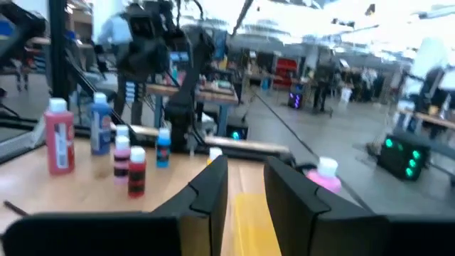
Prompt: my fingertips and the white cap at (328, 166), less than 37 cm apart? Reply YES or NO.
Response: YES

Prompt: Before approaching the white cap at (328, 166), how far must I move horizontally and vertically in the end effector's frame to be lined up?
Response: right by 14.2 cm / down by 12.2 cm

